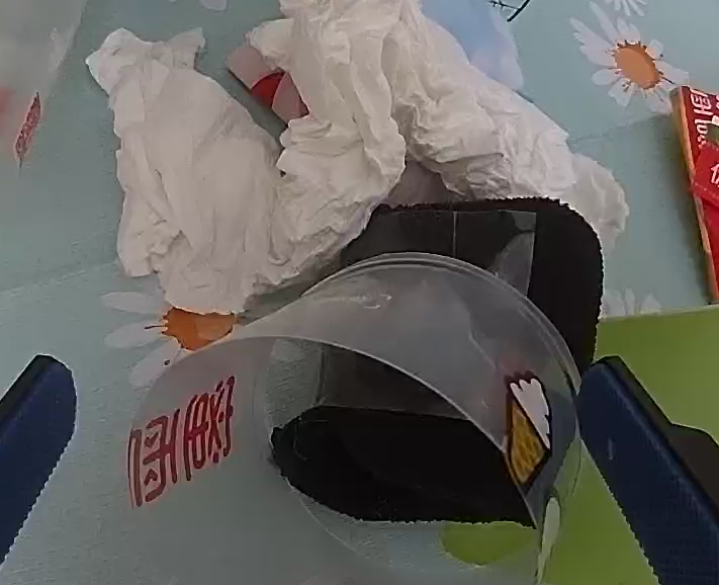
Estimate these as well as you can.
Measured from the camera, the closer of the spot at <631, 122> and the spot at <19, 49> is the spot at <19, 49>.
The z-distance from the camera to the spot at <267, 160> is 0.173 metres.
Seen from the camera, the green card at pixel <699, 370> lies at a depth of 0.139 metres.
